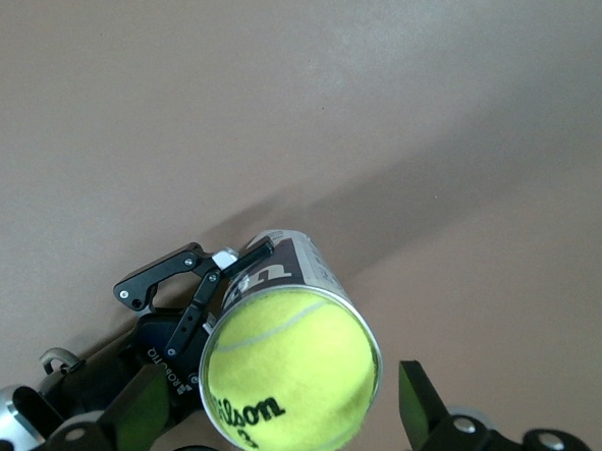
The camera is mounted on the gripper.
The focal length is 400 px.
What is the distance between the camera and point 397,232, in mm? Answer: approx. 372 millimeters
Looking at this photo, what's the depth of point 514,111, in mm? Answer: approx. 358 millimeters
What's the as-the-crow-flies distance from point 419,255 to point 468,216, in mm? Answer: approx. 60 millimeters
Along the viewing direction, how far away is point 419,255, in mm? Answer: approx. 377 millimeters
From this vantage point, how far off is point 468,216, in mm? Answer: approx. 373 millimeters
